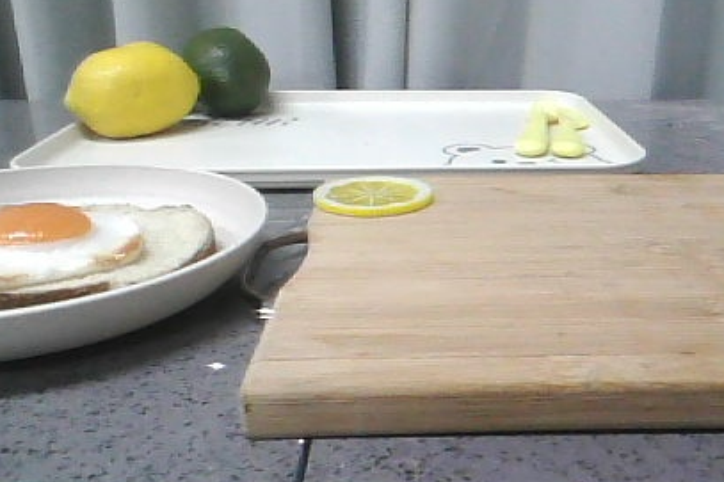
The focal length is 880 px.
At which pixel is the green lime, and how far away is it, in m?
(232, 66), 0.656 m
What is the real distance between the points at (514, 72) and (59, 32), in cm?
41.7
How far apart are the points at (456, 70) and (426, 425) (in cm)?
60.3
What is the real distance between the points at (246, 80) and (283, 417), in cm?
47.5
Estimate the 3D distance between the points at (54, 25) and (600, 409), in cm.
72.6
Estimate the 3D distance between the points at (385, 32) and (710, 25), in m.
0.326
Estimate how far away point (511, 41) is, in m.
0.835
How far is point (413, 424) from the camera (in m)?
0.259
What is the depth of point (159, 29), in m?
0.771
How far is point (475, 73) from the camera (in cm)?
81.9
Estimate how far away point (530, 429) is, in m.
0.261
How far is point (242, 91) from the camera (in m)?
0.665
